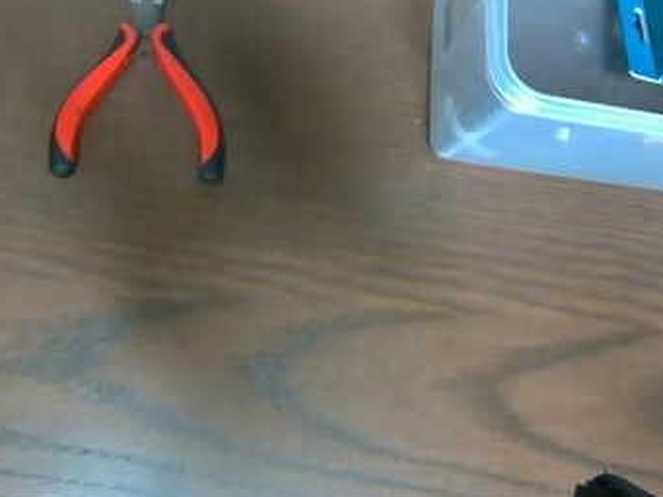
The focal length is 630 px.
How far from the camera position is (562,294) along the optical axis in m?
0.337

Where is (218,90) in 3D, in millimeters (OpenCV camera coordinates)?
(-57, -79, 316)

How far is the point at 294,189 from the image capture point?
315mm

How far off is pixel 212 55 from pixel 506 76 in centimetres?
15.0

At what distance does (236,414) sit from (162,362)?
42 mm

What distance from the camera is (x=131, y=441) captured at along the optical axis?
275mm

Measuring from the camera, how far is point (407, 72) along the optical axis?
34.0 centimetres

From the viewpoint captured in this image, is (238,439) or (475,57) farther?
(238,439)

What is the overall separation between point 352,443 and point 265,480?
0.147 feet

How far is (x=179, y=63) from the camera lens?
30.4 cm

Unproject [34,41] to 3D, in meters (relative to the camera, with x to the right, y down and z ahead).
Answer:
(-0.145, -0.101, 0.300)

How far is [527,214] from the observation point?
34.0cm

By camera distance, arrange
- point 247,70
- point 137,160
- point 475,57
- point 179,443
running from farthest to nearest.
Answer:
point 247,70 > point 137,160 > point 179,443 > point 475,57

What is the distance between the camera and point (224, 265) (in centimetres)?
30.0

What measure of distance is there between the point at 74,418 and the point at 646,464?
0.284 m

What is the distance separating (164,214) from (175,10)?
0.106 m

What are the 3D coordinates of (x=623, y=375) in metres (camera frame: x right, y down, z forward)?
(0.149, 0.066, 0.336)

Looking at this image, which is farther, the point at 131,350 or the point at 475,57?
the point at 131,350

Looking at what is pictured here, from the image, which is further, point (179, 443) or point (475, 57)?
point (179, 443)

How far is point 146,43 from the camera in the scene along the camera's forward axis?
0.311 meters

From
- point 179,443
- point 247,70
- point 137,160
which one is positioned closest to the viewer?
point 179,443

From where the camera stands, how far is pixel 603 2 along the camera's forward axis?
371mm

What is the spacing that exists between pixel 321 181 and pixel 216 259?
6.6 centimetres
